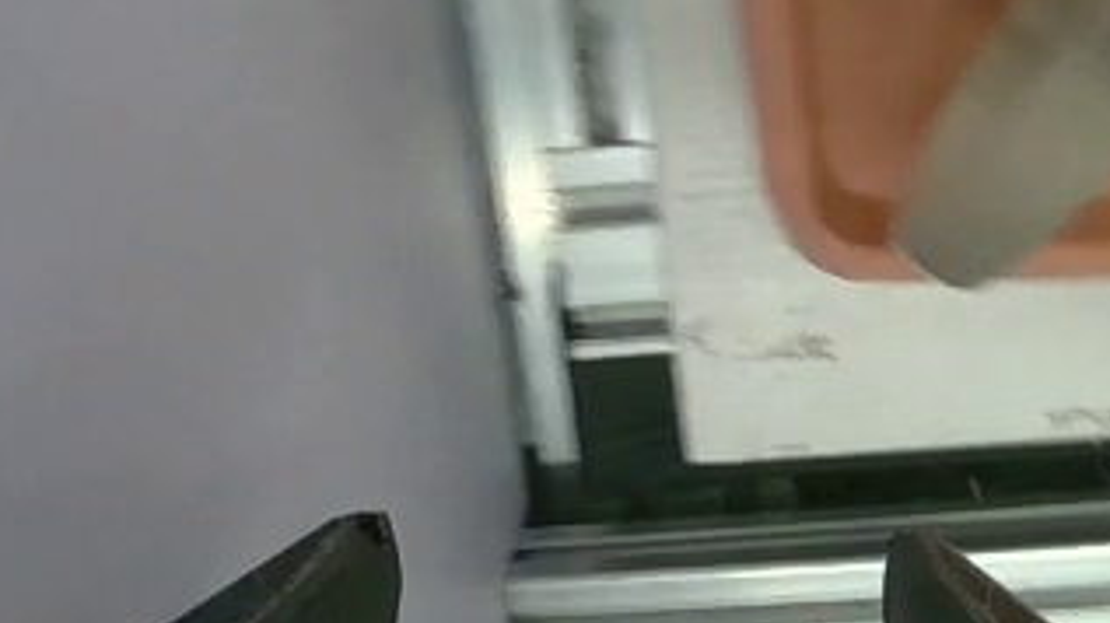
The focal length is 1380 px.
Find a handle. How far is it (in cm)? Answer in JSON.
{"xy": [1087, 68], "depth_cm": 18.0}
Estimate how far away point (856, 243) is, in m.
0.298
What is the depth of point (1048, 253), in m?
0.275
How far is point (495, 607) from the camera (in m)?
0.345
